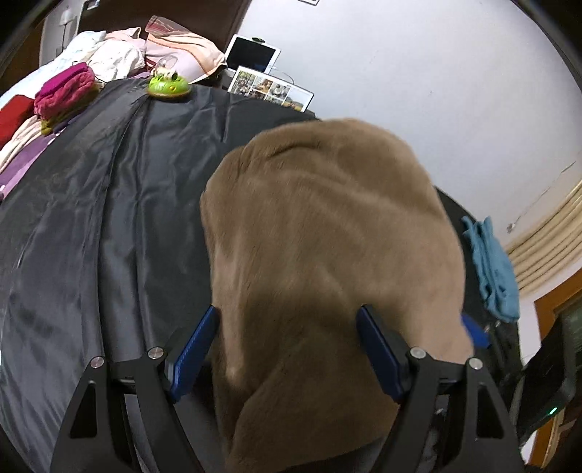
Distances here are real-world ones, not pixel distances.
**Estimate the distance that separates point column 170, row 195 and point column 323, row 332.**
16.3 cm.

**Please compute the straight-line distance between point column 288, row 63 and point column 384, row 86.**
42.1 cm.

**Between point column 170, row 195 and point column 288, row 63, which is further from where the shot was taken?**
Point column 288, row 63.

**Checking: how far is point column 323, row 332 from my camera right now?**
10.8 cm.

